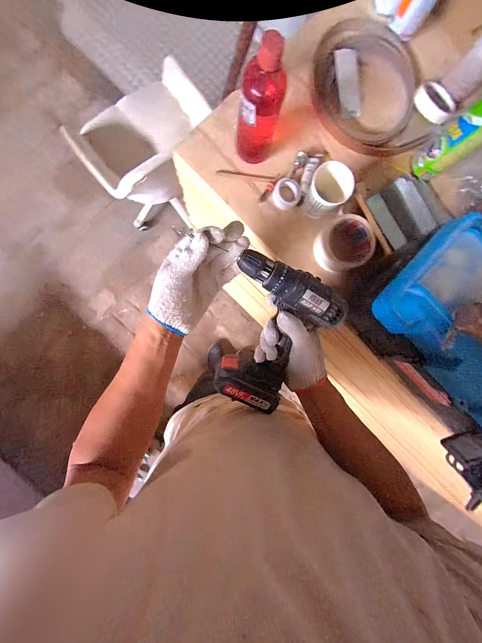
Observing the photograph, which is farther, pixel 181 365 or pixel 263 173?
pixel 181 365

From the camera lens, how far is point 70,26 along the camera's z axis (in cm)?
140.8

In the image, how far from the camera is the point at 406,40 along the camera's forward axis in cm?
48.7

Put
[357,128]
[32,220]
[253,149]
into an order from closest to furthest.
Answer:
[253,149] < [357,128] < [32,220]

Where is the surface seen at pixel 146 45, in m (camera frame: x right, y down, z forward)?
(-0.587, -1.711, 1.463)

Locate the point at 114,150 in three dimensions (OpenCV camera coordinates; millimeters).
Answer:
(-558, -756, 1041)

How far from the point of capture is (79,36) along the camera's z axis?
1418mm

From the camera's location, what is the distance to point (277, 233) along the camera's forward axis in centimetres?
50.1

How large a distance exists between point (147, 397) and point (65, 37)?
2304mm

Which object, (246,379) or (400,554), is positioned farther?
(246,379)

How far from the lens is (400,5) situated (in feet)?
1.527

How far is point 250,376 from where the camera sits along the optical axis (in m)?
0.388

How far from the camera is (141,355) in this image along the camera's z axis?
1.124ft

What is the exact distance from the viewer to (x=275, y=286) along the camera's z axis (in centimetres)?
33.3

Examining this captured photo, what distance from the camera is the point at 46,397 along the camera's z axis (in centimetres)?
147.8

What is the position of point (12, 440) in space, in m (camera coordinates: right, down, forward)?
(-1.332, 0.693, 1.373)

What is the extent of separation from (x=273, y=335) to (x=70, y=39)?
2.280 meters

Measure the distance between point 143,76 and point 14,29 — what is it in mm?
809

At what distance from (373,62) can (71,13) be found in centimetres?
203.4

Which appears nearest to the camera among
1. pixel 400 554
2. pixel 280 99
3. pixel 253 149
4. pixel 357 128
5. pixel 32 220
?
pixel 400 554

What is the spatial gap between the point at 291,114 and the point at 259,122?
0.535 ft

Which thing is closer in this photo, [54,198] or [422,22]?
[422,22]

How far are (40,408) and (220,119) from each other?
1808 millimetres
